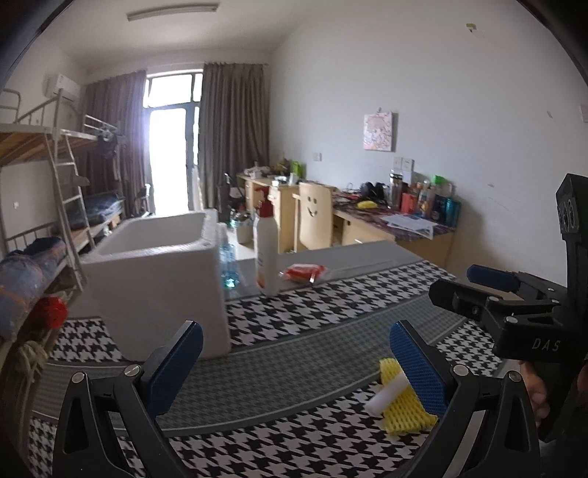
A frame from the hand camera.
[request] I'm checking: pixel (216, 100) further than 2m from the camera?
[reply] Yes
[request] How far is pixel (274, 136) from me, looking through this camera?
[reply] 3.25m
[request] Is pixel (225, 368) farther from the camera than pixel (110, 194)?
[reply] No
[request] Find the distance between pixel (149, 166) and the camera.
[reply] 2.91m
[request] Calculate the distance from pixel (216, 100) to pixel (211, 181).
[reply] 1.40m
